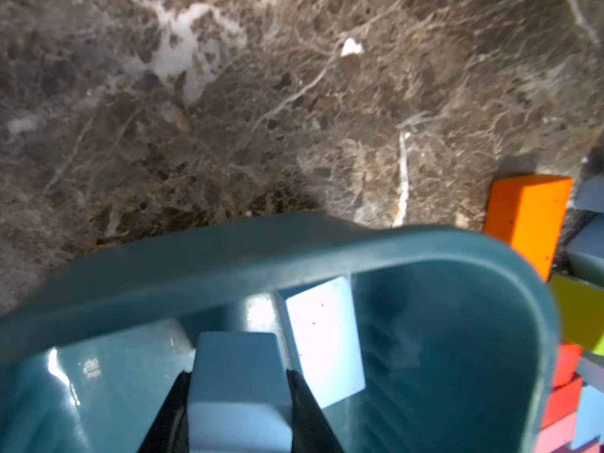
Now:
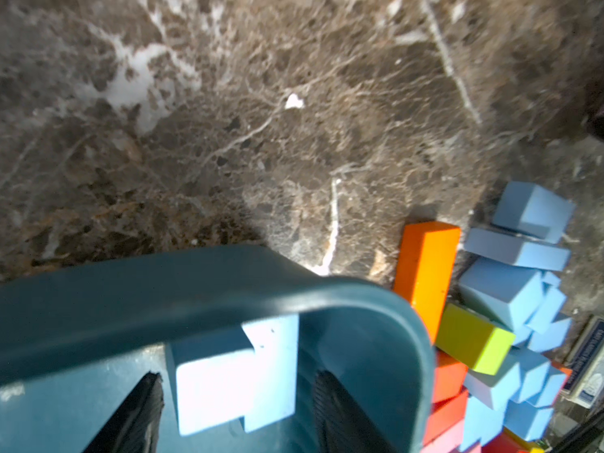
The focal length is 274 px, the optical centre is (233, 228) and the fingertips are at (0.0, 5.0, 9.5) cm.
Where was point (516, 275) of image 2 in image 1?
out of view
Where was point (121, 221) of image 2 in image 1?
[175, 195]
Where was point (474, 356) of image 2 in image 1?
[595, 336]
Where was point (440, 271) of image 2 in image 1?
[544, 233]
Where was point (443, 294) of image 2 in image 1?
[547, 261]
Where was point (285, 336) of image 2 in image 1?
[341, 309]
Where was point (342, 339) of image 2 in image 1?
[424, 310]
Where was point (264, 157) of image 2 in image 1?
[319, 115]
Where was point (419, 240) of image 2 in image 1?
[516, 196]
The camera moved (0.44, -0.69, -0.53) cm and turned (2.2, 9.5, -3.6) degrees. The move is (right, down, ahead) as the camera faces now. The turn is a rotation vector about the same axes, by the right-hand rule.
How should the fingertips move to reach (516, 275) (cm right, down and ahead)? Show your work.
Match in image 1: out of view, so can't triangulate
Depth ≈ 17.6 cm
Right of the camera ≈ 18.2 cm
Down from the camera ≈ 2.8 cm
Offset = (right, down, depth) - fingertips = (18.2, 2.8, 17.6) - (0.0, 5.0, 9.5) = (18.2, -2.2, 8.1) cm
Between the fingers? no
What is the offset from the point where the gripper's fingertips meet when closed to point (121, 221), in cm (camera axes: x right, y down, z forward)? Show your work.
Match in image 1: (175, 195)
Lens distortion: small, but non-square pixels can throw off triangulation
Depth ≈ 10.5 cm
Right of the camera = (x - centre x) · depth / focal length = (121 - 233) · 10.5 / 274 = -4.3 cm
Down from the camera = (y - centre y) · depth / focal length = (221 - 228) · 10.5 / 274 = -0.3 cm
Offset = (right, down, depth) - fingertips = (-4.3, -0.3, 10.5) - (0.0, 5.0, 9.5) = (-4.3, -5.3, 1.0) cm
Between the fingers? no
